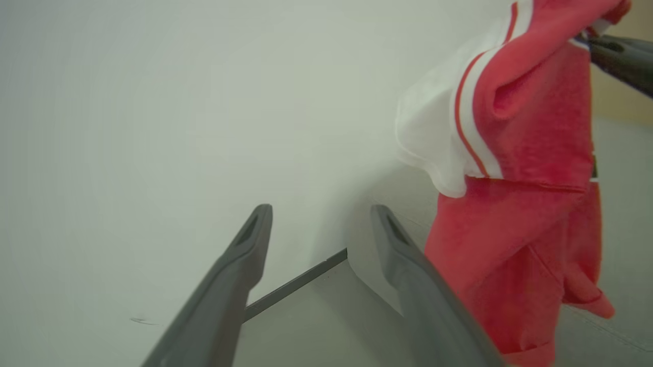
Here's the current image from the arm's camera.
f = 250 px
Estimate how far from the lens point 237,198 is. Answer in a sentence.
From where the picture was taken, point 237,198 is about 48.7 centimeters away.
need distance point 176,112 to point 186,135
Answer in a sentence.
Between point 176,112 and point 186,135, the distance is 3.7 centimeters.
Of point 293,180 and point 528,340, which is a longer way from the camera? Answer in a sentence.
Comparing point 293,180 with point 528,340, the object at greater depth is point 293,180.
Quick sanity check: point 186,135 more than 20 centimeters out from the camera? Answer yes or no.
Yes
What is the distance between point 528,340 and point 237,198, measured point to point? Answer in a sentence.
The 3D distance between point 528,340 and point 237,198 comes to 45.9 centimeters.
